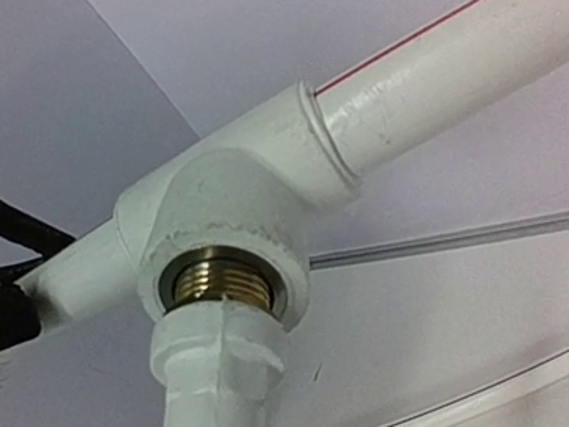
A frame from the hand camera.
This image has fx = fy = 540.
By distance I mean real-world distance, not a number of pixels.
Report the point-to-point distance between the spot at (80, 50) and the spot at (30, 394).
44.6 centimetres
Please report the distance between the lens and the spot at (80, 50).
66.2 centimetres
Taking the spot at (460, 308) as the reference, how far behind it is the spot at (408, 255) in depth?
13.1 centimetres
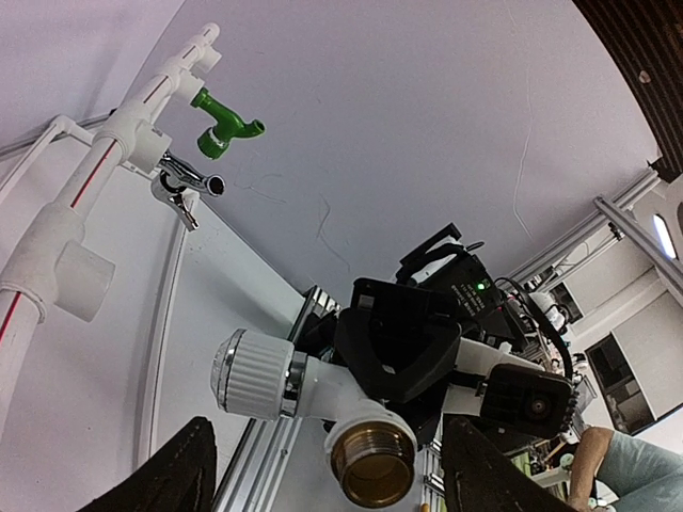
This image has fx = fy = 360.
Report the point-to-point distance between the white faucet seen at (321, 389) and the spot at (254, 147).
77.7 centimetres
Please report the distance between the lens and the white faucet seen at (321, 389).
13.6 centimetres
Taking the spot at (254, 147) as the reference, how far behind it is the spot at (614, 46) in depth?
87.1 centimetres
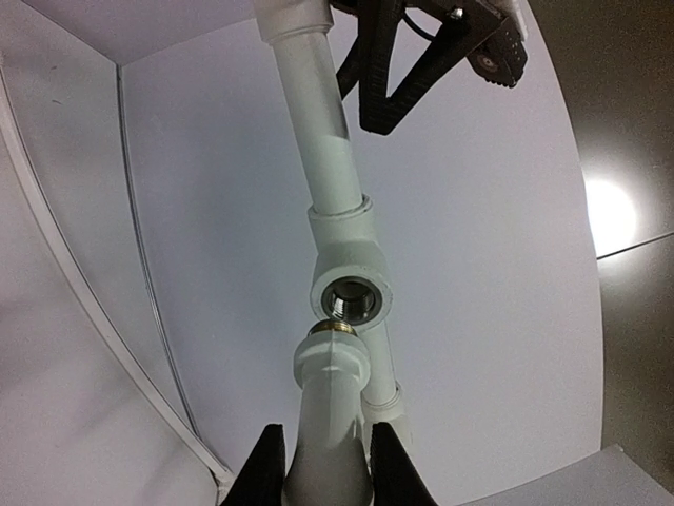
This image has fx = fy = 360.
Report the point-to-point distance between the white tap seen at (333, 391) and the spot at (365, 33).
13.5 centimetres
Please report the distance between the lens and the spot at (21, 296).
31.8 centimetres
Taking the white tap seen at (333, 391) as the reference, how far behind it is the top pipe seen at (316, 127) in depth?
6.3 centimetres
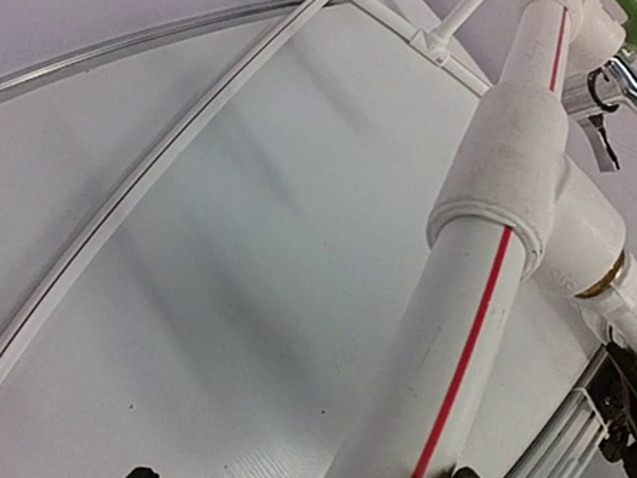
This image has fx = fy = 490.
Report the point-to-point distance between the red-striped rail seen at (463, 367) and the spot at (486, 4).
87.4 centimetres
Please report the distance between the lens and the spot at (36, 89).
49.4 centimetres
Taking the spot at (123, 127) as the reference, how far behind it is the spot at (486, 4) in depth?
27.1 centimetres
